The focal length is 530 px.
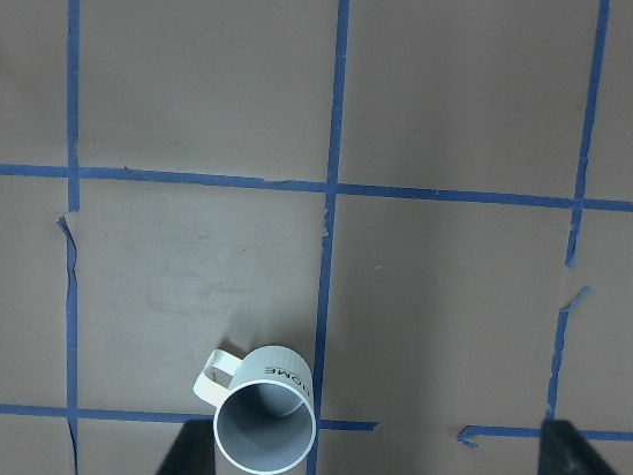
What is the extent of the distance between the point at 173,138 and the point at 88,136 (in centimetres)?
7.8

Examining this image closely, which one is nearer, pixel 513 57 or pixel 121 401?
pixel 513 57

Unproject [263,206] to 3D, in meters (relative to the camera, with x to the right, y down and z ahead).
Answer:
(-0.050, -0.029, 0.510)

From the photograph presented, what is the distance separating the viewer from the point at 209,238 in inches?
20.23

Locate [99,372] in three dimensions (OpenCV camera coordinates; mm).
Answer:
(-212, 133, 529)

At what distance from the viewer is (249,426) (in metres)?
0.501

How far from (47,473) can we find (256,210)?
34.0 centimetres

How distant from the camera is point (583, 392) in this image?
538mm

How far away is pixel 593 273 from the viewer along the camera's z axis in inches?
20.56

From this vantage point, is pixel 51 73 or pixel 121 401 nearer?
pixel 51 73

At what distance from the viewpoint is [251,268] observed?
1.700 feet

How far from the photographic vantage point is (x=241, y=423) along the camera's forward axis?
0.494 m

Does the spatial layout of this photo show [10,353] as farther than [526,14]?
Yes

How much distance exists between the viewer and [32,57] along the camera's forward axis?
1.608 ft

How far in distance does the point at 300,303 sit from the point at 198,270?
0.338 ft

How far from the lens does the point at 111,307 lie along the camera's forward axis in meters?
0.521

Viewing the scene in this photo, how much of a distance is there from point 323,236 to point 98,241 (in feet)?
0.699

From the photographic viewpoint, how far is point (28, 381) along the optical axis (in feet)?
1.736

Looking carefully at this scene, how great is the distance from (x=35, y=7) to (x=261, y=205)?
266mm

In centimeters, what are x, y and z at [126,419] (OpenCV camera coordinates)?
(-18.9, 18.1, 53.6)

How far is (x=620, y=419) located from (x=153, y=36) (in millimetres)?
594
